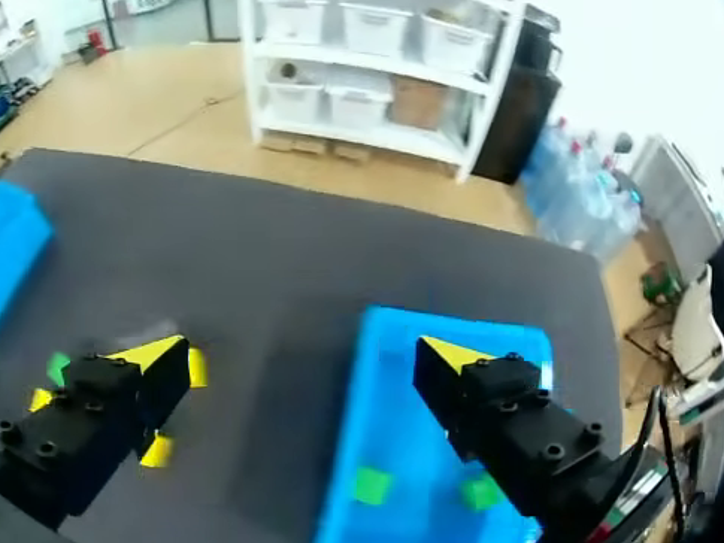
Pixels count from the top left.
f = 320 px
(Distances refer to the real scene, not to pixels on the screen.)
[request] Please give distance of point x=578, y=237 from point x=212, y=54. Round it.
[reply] Close to 307 cm.
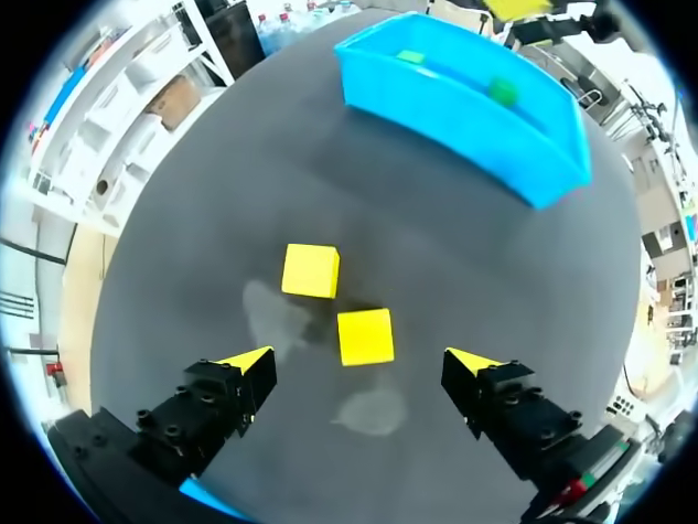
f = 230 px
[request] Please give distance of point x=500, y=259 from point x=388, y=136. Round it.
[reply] Close to 15 cm.
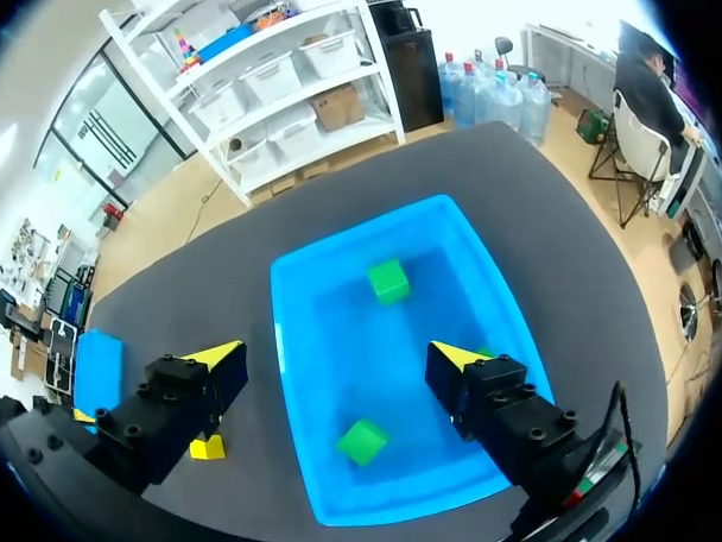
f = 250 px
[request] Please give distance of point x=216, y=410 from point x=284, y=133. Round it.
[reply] Close to 144 cm.
